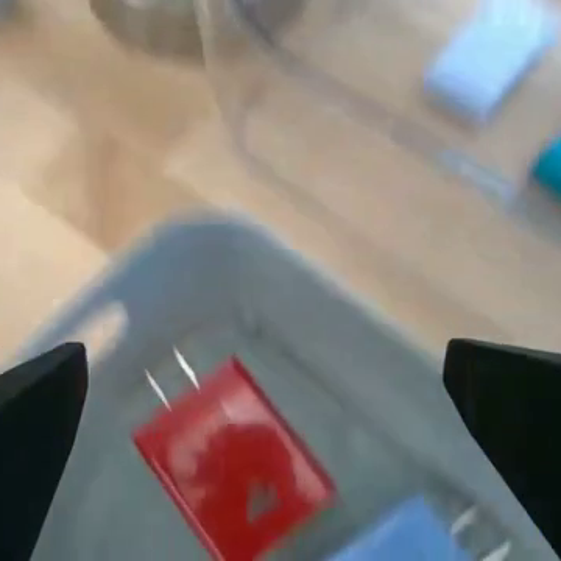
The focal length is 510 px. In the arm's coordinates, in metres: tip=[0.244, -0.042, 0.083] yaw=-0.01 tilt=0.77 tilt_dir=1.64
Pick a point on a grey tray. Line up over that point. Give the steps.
Grey tray: at (195, 273)
Going straight down, the gripper lands at: (272, 412)
Gap right in the image ≈ -0.024 m
Gap up in the image ≈ 0.045 m
Image right, in the arm's axes = (cos(yaw), sin(yaw)) = (cos(-0.01), sin(-0.01)) = (1.000, -0.010)
Image up, in the arm's axes = (-sin(yaw), cos(yaw)) = (0.010, 1.000)
Move = gap right × image right + gap up × image up = -0.024 × (1.000, -0.010) + 0.045 × (0.010, 1.000) = (-0.024, 0.045) m
Goal = tip + move = (0.244, -0.042) + (-0.024, 0.045) = (0.220, 0.003) m
Length of the move = √((-0.024)² + 0.045²) = 0.051 m
Lined up already (within 0.02 m)? 0.051 ≥ 0.02, so no
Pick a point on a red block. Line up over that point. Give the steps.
Red block: at (231, 457)
Going straight down, the gripper lands at: (272, 412)
Gap right in the image ≈ -0.014 m
Gap up in the image ≈ -0.014 m
Image right, in the arm's axes = (cos(yaw), sin(yaw)) = (cos(-0.01), sin(-0.01)) = (1.000, -0.010)
Image up, in the arm's axes = (-sin(yaw), cos(yaw)) = (0.010, 1.000)
Move = gap right × image right + gap up × image up = -0.014 × (1.000, -0.010) + (-0.014) × (0.010, 1.000) = (-0.014, -0.014) m
Goal = tip + move = (0.244, -0.042) + (-0.014, -0.014) = (0.230, -0.056) m
Length of the move = √((-0.014)² + (-0.014)²) = 0.01980 m
Lined up already (within 0.02 m)? 0.01980 < 0.02, so yes
